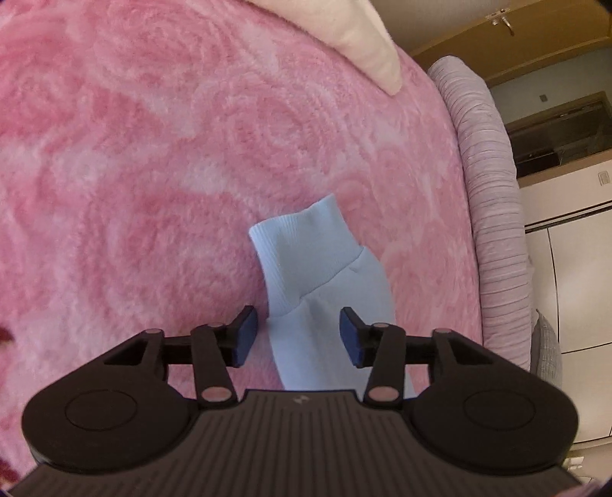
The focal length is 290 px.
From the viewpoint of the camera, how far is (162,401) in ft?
0.18

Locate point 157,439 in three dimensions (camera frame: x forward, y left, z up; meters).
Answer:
(0.043, 0.030, -0.038)

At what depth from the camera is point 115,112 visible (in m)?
0.13

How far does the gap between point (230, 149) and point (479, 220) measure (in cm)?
52.0

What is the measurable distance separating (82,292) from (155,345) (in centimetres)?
6.9

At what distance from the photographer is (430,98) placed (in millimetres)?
523

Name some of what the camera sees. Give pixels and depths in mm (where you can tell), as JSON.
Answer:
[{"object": "ribbed cuff", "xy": [306, 252]}, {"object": "rolled lilac quilt", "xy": [493, 213], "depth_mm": 489}, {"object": "cream pillow", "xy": [355, 41]}]

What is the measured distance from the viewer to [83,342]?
0.11 metres

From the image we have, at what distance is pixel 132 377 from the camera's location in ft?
0.20

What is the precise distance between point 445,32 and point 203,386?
5.860 ft

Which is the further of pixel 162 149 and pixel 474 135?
pixel 474 135

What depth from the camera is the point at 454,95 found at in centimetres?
55.0

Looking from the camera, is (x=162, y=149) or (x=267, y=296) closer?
(x=162, y=149)

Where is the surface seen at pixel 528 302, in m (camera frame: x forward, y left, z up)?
(0.460, -0.463, -0.105)

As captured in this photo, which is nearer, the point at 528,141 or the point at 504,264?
the point at 504,264

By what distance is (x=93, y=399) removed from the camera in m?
0.05

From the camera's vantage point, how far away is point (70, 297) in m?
0.11

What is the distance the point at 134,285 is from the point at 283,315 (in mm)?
90
